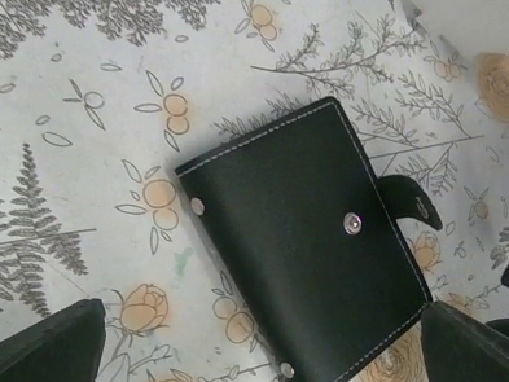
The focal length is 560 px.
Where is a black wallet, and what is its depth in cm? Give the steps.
Pixel: (298, 210)
Edge pixels: (267, 125), (387, 345)
Apparent size = √((387 − 267)² + (345 − 125)²) = 251 px
True size ≈ 10.2 cm
Distance = focal length × true size ÷ apparent size = 560 × 10.2 ÷ 251 = 22.8 cm
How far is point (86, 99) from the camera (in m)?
0.203
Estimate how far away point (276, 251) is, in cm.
21.3
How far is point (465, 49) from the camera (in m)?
0.293
